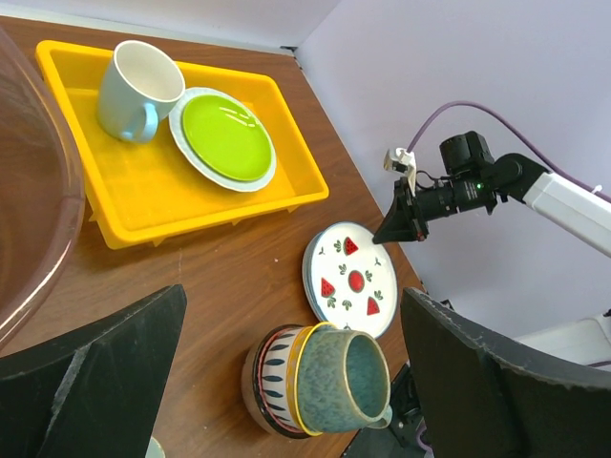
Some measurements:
Prompt: If we only count the gripper's forward direction, how far is the yellow tray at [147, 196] from the fingertips? A rough figure will do. Write numbers in words.
Response: twenty-seven centimetres

Prompt: Work out how far the gripper fingertips are from the speckled teal mug. A rough figure will do. Write numbers in words.
Response: twenty-four centimetres

Prompt: Should the hand be moved left or right to match up with the yellow tray?
Response: left

